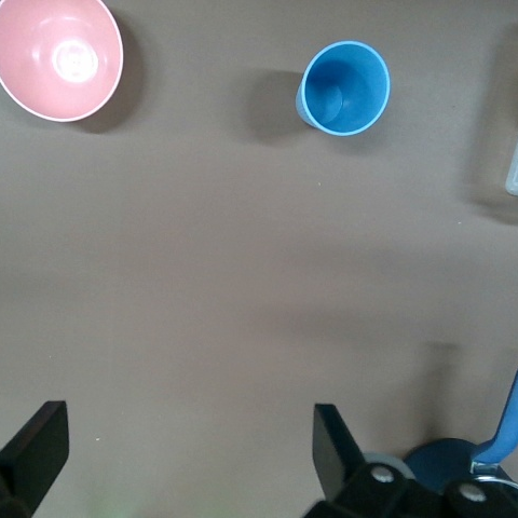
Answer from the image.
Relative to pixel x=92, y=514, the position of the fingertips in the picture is higher.
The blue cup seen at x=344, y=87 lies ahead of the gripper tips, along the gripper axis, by 0.34 m.
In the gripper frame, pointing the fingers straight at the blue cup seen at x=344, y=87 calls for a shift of 0.15 m to the right and 0.22 m up.
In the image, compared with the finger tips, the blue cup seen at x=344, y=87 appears higher.
